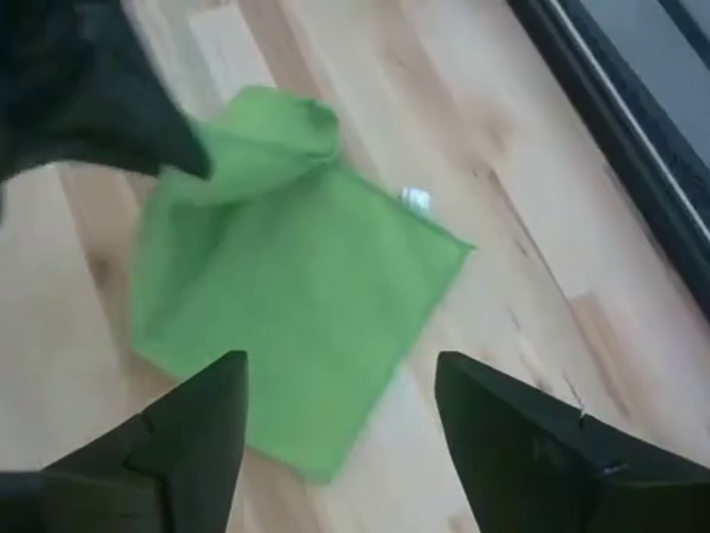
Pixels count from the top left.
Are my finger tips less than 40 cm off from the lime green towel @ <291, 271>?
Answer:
yes
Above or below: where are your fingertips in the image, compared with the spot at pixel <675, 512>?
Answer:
above
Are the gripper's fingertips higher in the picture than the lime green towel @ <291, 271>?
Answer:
no
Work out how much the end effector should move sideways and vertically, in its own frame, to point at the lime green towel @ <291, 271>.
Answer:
1.4 cm to the left, 6.1 cm down
